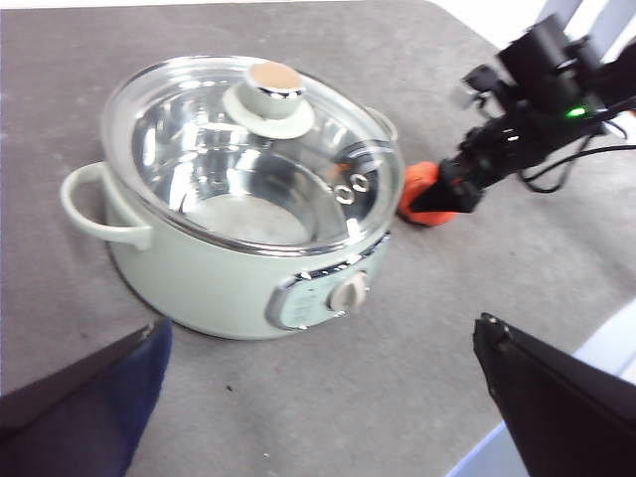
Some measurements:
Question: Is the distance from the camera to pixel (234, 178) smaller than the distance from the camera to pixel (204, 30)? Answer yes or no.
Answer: yes

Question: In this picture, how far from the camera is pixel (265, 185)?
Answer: roughly 19.6 inches

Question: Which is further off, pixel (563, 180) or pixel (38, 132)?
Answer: pixel (563, 180)

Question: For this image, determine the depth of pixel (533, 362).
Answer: roughly 4.0 inches

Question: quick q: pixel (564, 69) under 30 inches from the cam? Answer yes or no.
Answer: yes

